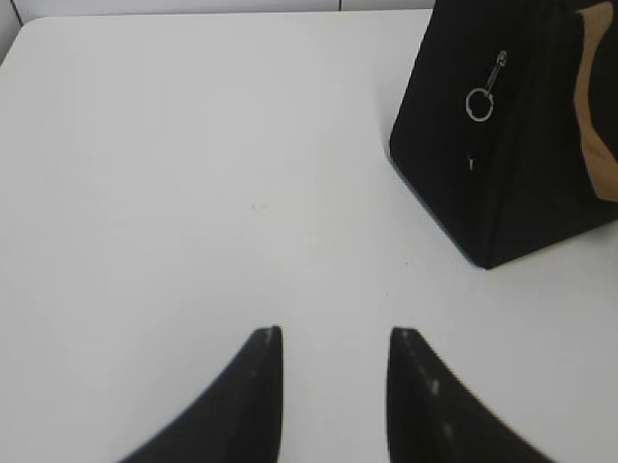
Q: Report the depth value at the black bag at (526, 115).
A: Its depth is about 34.5 cm.
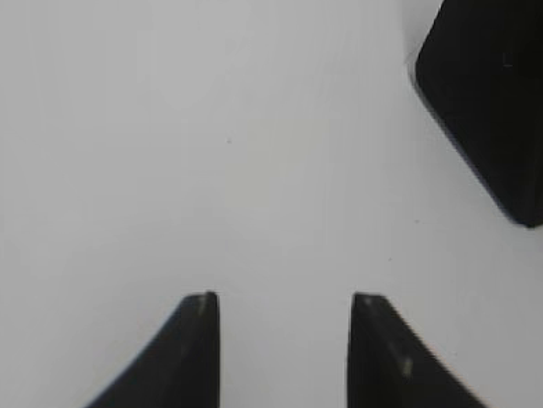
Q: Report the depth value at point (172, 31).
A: Its depth is about 53.4 cm.
